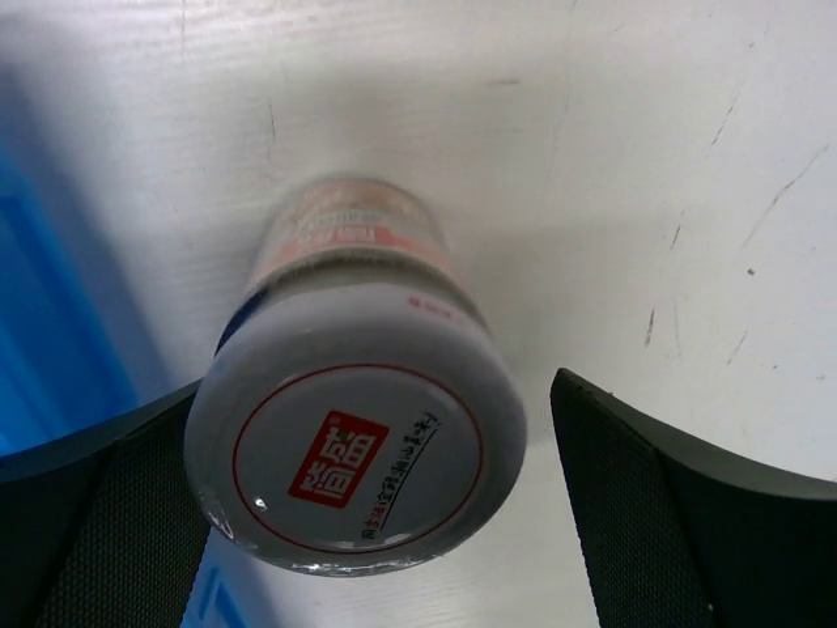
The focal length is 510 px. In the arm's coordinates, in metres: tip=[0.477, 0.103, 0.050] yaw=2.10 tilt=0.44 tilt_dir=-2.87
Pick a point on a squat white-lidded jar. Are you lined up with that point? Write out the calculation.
Squat white-lidded jar: at (356, 431)
Going straight down, the gripper lands at: (397, 378)
Offset right in the picture ≈ -0.011 m
Offset up in the picture ≈ 0.026 m (measured in the arm's xy plane; from this camera angle, the point appears below the landing spot)
Picture right, in the arm's axes = (cos(yaw), sin(yaw)) = (cos(2.10), sin(2.10)) = (-0.505, 0.863)
Picture up, in the arm's axes = (-sin(yaw), cos(yaw)) = (-0.863, -0.505)
Move = offset right × picture right + offset up × picture up = -0.011 × (-0.505, 0.863) + 0.026 × (-0.863, -0.505) = (-0.017, -0.023) m
Goal = tip + move = (0.477, 0.103) + (-0.017, -0.023) = (0.460, 0.080) m
Length of the move = √((-0.017)² + (-0.023)²) = 0.029 m
Lined up (within 0.02 m)? 0.029 ≥ 0.02, so no
